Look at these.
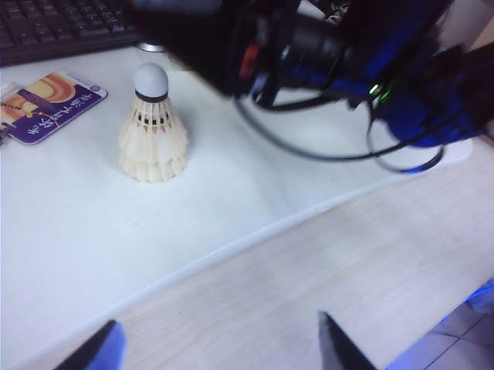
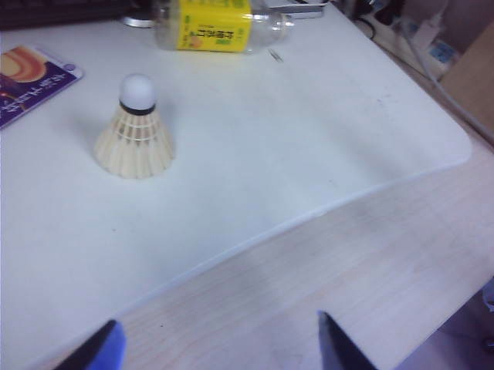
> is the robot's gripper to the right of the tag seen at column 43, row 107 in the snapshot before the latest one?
Yes.
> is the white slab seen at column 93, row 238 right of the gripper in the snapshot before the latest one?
No.
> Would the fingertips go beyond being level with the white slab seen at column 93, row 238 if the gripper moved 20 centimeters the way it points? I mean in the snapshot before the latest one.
Yes.
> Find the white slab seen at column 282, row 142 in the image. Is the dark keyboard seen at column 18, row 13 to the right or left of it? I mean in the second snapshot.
Left.
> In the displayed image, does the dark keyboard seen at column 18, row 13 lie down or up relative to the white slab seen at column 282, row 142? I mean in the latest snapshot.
Up.
